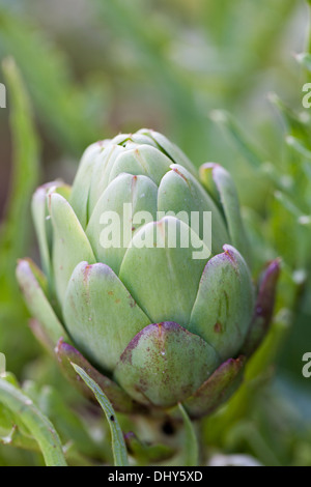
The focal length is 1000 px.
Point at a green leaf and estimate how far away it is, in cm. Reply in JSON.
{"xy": [110, 419], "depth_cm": 32.1}
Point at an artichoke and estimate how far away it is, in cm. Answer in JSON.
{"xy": [141, 285], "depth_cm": 32.1}
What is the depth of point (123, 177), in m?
0.322
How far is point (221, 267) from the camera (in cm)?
32.3
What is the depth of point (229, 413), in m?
0.412
